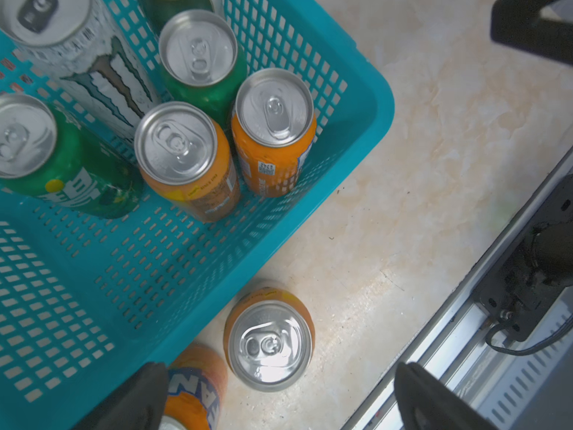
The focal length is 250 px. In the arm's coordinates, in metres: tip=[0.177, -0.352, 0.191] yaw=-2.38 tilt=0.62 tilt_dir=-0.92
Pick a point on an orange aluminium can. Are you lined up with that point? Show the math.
Orange aluminium can: pixel (268, 334)
Where the gripper would land, going straight down: (265, 327)
Offset right in the image ≈ 0.002 m
Offset up in the image ≈ -0.004 m
Image right, in the arm's axes = (cos(yaw), sin(yaw)) = (cos(-2.38), sin(-2.38)) = (-0.724, -0.690)
Image up, in the arm's axes = (-sin(yaw), cos(yaw)) = (0.690, -0.724)
Move = offset right · image right + offset up · image up = 0.002 · (-0.724, -0.690) + (-0.004) · (0.690, -0.724) = (-0.004, 0.002) m
Goal = tip + move = (0.177, -0.352) + (-0.004, 0.002) = (0.173, -0.350) m
Distance to move = √((-0.004)² + 0.002²) = 0.004 m
Lined up (within 0.02 m)? 0.004 < 0.02, so yes
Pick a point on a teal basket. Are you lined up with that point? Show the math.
Teal basket: pixel (54, 296)
Where the gripper would land, going straight down: (265, 327)
Offset right in the image ≈ -0.195 m
Offset up in the image ≈ 0.012 m
Image right, in the arm's axes = (cos(yaw), sin(yaw)) = (cos(-2.38), sin(-2.38)) = (-0.724, -0.690)
Image up, in the arm's axes = (-sin(yaw), cos(yaw)) = (0.690, -0.724)
Move = offset right · image right + offset up · image up = -0.195 · (-0.724, -0.690) + 0.012 · (0.690, -0.724) = (0.149, 0.126) m
Goal = tip + move = (0.177, -0.352) + (0.149, 0.126) = (0.326, -0.226) m
Distance to move = √(0.149² + 0.126²) = 0.195 m
Lined up (within 0.02 m)? 0.195 ≥ 0.02, so no
